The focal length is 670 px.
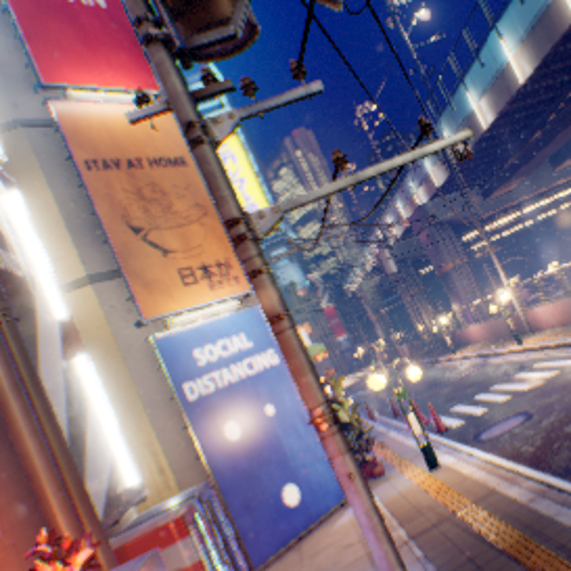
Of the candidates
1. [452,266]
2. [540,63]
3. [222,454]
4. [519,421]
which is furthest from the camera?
[452,266]

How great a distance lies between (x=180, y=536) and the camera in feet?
21.8

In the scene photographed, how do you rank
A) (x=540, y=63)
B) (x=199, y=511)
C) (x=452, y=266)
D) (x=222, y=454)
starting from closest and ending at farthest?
(x=199, y=511) → (x=222, y=454) → (x=540, y=63) → (x=452, y=266)

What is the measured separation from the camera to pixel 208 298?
1358 cm

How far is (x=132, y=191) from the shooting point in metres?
13.4

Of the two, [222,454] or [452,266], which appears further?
[452,266]

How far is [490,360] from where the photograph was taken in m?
27.5

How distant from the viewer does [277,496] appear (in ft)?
41.9

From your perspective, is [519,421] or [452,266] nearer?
[519,421]

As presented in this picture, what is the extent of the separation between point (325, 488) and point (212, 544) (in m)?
6.38

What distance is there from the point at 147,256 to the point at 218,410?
10.1 ft

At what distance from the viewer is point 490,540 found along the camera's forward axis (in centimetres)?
784

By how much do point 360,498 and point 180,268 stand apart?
8.44 m

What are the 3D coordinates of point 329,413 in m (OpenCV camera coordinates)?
(0.42, 1.06, 5.70)

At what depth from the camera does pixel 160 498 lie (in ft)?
39.0

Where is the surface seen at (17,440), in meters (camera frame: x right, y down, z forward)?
(-1.96, 1.18, 5.84)

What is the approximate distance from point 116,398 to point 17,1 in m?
7.49

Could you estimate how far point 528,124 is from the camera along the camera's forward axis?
3108cm

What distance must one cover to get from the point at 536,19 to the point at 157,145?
15.0m

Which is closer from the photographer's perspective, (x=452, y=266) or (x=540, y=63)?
(x=540, y=63)

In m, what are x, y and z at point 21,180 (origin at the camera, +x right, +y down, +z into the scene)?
(-4.26, -1.82, 12.61)

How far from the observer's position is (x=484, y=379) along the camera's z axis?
22964mm

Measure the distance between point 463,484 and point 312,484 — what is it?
3538mm
